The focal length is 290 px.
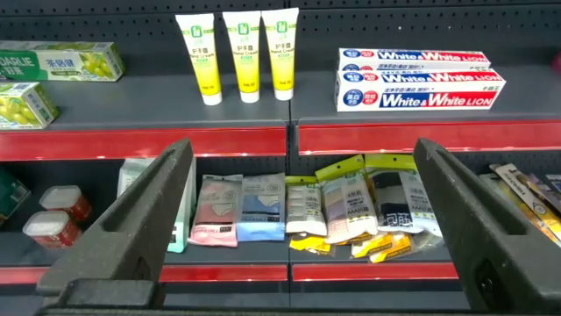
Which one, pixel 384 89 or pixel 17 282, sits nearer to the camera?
pixel 384 89

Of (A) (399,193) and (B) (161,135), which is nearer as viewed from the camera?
(B) (161,135)

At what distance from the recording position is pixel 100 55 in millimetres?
450

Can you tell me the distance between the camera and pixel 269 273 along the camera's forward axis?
27.49 inches

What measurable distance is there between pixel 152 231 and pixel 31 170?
1.017 metres

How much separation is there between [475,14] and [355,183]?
1.412 ft

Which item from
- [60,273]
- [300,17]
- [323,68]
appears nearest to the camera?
[60,273]

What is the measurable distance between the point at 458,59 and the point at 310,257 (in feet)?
1.644

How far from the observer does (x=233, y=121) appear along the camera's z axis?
0.387 metres

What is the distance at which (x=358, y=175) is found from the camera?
0.756m

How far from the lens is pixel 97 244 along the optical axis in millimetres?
73

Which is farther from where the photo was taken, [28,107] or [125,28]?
[125,28]

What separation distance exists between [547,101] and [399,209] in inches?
12.84

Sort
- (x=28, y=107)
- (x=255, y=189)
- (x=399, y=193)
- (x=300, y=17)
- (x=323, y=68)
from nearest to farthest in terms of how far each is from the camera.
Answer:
1. (x=28, y=107)
2. (x=323, y=68)
3. (x=300, y=17)
4. (x=399, y=193)
5. (x=255, y=189)

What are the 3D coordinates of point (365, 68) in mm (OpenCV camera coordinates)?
(127, -130, 425)

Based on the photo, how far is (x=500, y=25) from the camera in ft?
1.903

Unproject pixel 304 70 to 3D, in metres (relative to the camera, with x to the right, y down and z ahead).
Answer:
(0.043, -0.147, 0.496)

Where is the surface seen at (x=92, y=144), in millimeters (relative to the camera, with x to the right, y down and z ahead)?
(-254, -17, 394)

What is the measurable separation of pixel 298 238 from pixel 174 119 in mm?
450

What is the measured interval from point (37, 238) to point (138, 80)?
1.696 ft

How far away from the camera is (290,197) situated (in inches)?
30.36

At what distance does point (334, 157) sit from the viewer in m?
0.821

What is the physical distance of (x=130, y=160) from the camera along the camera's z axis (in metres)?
0.725
